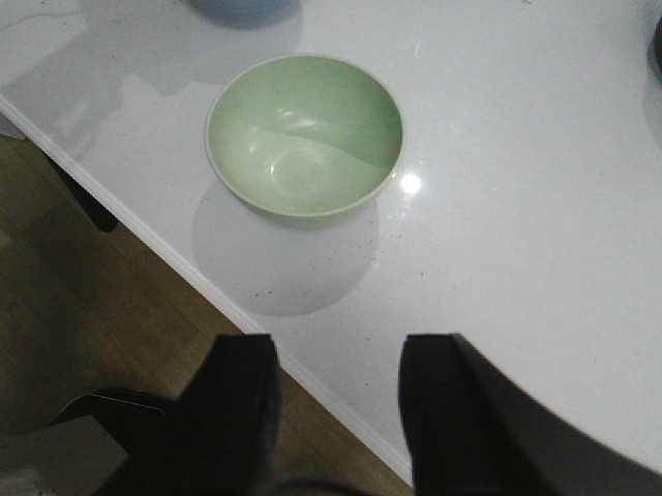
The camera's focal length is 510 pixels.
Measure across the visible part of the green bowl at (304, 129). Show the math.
Actual size ≈ 12.9 cm
Opposite edges: (205, 135), (402, 135)
Size in pixels = 402 − 205 = 197 px
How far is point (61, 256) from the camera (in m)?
1.190
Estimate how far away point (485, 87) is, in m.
0.433
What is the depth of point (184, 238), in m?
0.371
